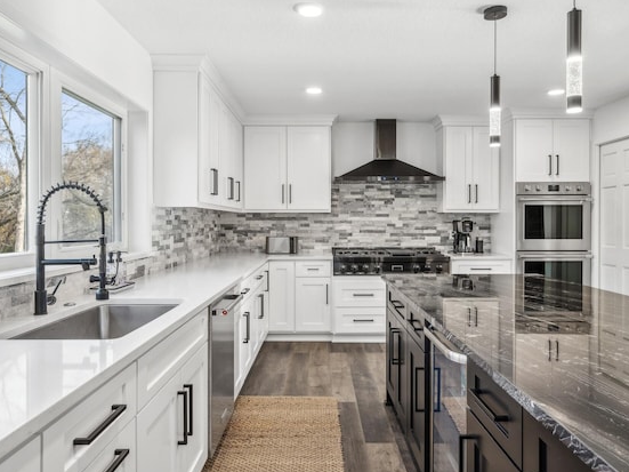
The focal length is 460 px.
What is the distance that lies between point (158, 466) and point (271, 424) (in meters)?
1.34

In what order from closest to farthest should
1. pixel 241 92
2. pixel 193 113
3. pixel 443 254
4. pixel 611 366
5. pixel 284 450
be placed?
1. pixel 611 366
2. pixel 284 450
3. pixel 193 113
4. pixel 241 92
5. pixel 443 254

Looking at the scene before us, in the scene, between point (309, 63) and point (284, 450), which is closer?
point (284, 450)

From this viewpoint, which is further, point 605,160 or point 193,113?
point 605,160

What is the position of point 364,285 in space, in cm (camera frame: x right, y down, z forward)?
(53, 51, 479)

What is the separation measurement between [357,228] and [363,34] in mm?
2865

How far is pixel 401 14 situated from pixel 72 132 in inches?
76.2

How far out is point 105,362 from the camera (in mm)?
1208

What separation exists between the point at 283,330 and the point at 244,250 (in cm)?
112

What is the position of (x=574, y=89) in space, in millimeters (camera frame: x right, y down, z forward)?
(972, -546, 1702)

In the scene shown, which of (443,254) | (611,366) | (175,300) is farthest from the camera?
(443,254)

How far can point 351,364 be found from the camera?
13.5 ft

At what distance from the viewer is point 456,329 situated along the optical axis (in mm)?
1502

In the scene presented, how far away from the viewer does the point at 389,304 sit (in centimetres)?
304

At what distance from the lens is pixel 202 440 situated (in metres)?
2.25

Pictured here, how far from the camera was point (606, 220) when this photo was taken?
15.3 feet

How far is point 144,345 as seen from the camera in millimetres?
1419

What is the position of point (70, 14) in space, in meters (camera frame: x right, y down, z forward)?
(-1.16, -1.06, 2.22)

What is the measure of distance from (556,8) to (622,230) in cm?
277

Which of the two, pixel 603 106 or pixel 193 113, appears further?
pixel 603 106

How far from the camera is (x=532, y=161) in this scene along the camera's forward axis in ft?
15.9

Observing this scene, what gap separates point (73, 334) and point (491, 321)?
1.66 m

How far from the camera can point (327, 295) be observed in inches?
193
